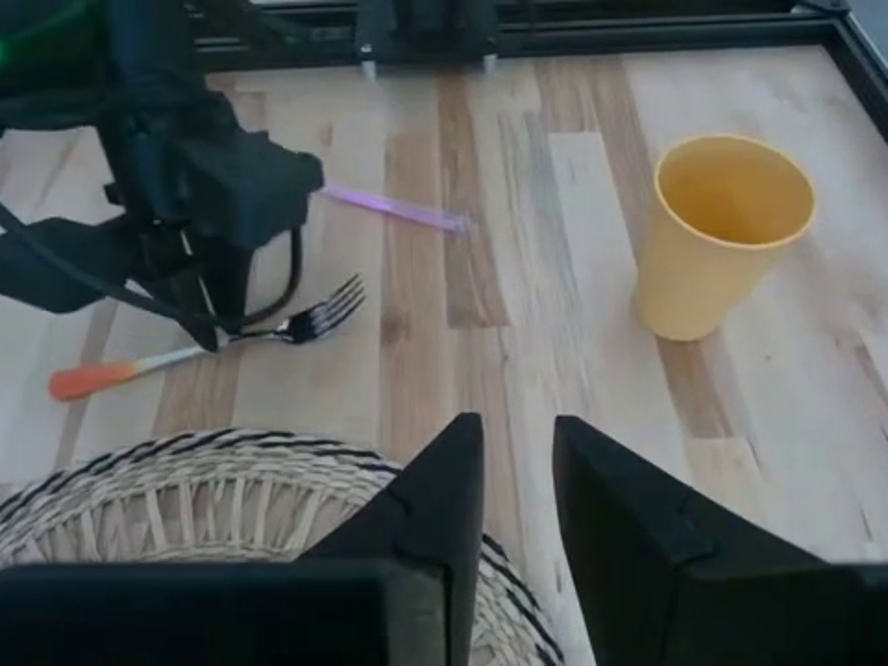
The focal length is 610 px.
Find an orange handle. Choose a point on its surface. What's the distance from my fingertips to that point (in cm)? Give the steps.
Where the fingertips would meet: pixel (524, 440), depth ≈ 10.9 cm
Orange handle: pixel (89, 382), depth ≈ 36.0 cm
Ahead = object depth - fingertip depth = 36.0 - 10.9 = 25.1 cm
Right of the fingertips ≈ -23.7 cm
Down from the fingertips ≈ 0.8 cm
Straight-line distance = sqrt(ahead^2 + right^2 + down^2) = sqrt(25.1^2 + (-23.7)^2 + 0.8^2) = 34.5 cm
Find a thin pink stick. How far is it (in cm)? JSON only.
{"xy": [396, 209], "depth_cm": 43.3}
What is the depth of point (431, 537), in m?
0.064
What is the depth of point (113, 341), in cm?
37.6
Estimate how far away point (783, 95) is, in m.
0.497
